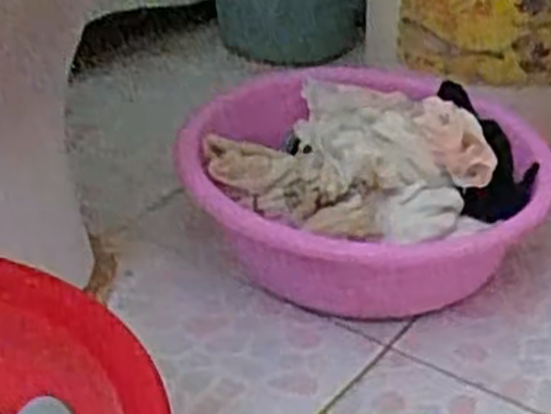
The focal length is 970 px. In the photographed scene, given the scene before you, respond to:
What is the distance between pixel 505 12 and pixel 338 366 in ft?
1.350

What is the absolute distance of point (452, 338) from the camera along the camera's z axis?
814mm

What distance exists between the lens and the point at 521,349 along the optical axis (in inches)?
31.84

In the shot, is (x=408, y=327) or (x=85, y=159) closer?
(x=408, y=327)

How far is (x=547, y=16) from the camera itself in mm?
986

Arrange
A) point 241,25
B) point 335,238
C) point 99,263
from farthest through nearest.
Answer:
point 241,25
point 99,263
point 335,238

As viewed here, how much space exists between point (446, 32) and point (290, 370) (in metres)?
0.387

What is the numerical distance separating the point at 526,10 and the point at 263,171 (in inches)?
13.43

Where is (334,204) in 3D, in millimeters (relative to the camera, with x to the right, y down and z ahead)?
(46, -2, 759)

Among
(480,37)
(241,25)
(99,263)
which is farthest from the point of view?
(241,25)

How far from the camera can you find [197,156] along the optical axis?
86.3 centimetres

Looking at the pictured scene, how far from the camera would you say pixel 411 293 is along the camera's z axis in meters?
0.810

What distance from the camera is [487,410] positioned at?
2.454 feet

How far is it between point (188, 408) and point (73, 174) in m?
0.321

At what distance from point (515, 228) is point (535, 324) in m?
0.090

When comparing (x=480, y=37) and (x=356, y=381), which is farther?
(x=480, y=37)

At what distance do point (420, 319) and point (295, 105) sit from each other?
0.259m

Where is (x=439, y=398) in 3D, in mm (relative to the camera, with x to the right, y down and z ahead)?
(130, 152, 759)

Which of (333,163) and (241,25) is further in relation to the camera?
(241,25)

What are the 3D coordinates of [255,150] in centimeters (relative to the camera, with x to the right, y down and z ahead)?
(-1.6, -4.7, 85.4)

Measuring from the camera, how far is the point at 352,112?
948mm

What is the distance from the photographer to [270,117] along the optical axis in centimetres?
99.1

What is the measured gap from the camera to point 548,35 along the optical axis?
38.98 inches
